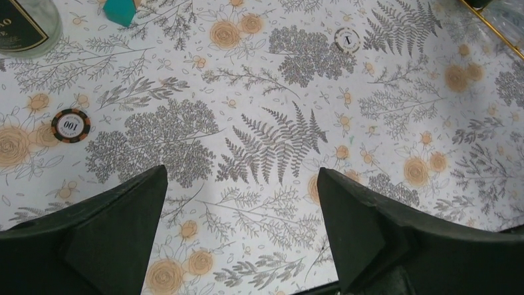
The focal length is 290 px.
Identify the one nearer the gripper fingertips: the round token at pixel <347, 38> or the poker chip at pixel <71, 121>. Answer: The poker chip
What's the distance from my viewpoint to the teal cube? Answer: Roughly 12.9 in
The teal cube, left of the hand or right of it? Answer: Left
